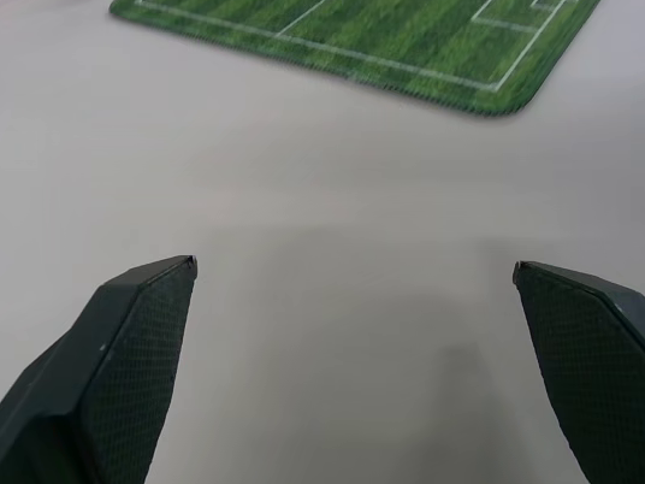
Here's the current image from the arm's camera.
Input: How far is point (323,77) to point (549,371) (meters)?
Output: That's roughly 0.144 meters.
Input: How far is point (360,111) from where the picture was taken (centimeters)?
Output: 17.3 centimeters from the camera.
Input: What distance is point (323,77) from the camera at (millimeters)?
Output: Point (323,77) sits about 191 millimeters away.
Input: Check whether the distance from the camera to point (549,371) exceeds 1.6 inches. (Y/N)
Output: Y.
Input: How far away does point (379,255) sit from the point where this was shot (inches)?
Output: Somewhere near 4.9 inches.
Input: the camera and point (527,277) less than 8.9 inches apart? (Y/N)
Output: Y.
